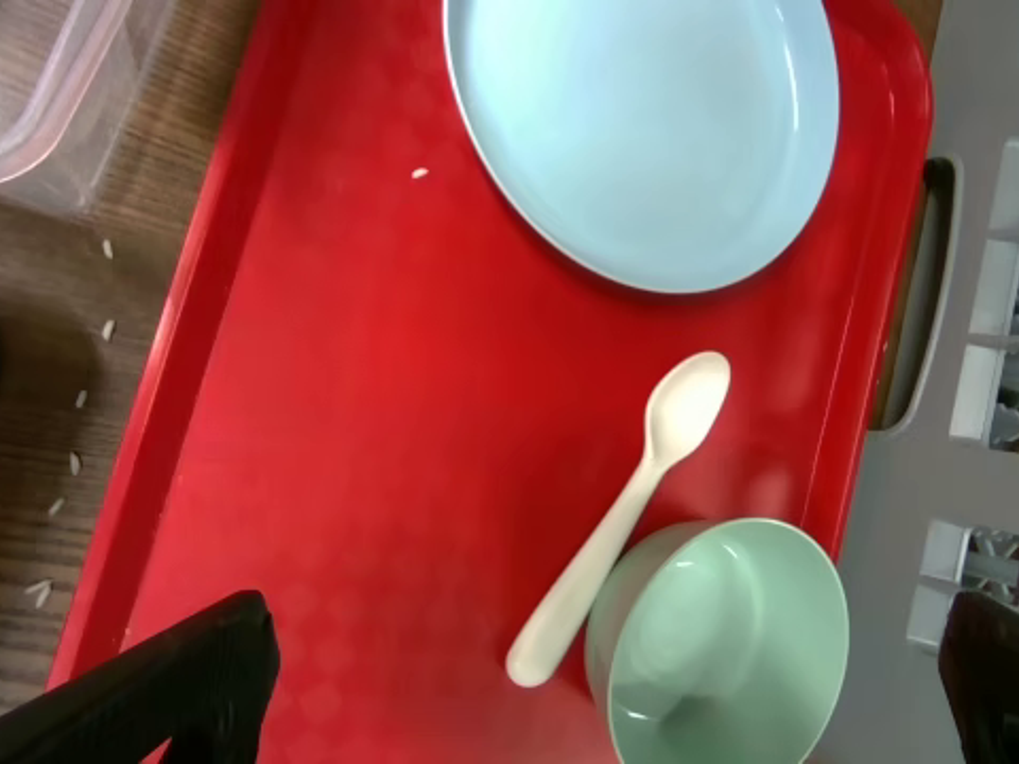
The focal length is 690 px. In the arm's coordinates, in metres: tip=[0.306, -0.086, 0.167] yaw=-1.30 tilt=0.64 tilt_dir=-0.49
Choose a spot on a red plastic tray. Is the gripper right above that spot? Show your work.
Red plastic tray: at (385, 436)
Going straight down, the gripper lands at: (390, 470)
Error right in the picture ≈ -0.002 m
Error up in the picture ≈ 0.013 m
Picture right, in the arm's axes = (cos(yaw), sin(yaw)) = (cos(-1.30), sin(-1.30)) = (0.267, -0.964)
Picture up, in the arm's axes = (-sin(yaw), cos(yaw)) = (0.964, 0.267)
Move = error right * picture right + error up * picture up = -0.002 * (0.267, -0.964) + 0.013 * (0.964, 0.267) = (0.012, 0.005) m
Goal = tip + move = (0.306, -0.086) + (0.012, 0.005) = (0.318, -0.081) m
Length of the move = sqrt(0.012^2 + 0.005^2) = 0.013 m
Lined up (within 0.02 m)? 0.013 < 0.02, so yes
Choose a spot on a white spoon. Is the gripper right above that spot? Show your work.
White spoon: at (691, 391)
Going straight down, the gripper lands at: (390, 470)
Error right in the picture ≈ 0.124 m
Error up in the picture ≈ 0.030 m
Picture right, in the arm's axes = (cos(yaw), sin(yaw)) = (cos(-1.30), sin(-1.30)) = (0.267, -0.964)
Picture up, in the arm's axes = (-sin(yaw), cos(yaw)) = (0.964, 0.267)
Move = error right * picture right + error up * picture up = 0.124 * (0.267, -0.964) + 0.030 * (0.964, 0.267) = (0.062, -0.112) m
Goal = tip + move = (0.306, -0.086) + (0.062, -0.112) = (0.368, -0.198) m
Length of the move = sqrt(0.062^2 + (-0.112)^2) = 0.128 m
Lined up (within 0.02 m)? 0.128 >= 0.02, so no
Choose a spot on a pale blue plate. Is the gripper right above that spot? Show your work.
Pale blue plate: at (648, 105)
Going straight down, the gripper lands at: (390, 470)
Error right in the picture ≈ 0.103 m
Error up in the picture ≈ 0.152 m
Picture right, in the arm's axes = (cos(yaw), sin(yaw)) = (cos(-1.30), sin(-1.30)) = (0.267, -0.964)
Picture up, in the arm's axes = (-sin(yaw), cos(yaw)) = (0.964, 0.267)
Move = error right * picture right + error up * picture up = 0.103 * (0.267, -0.964) + 0.152 * (0.964, 0.267) = (0.174, -0.059) m
Goal = tip + move = (0.306, -0.086) + (0.174, -0.059) = (0.480, -0.145) m
Length of the move = sqrt(0.174^2 + (-0.059)^2) = 0.184 m
Lined up (within 0.02 m)? 0.184 >= 0.02, so no
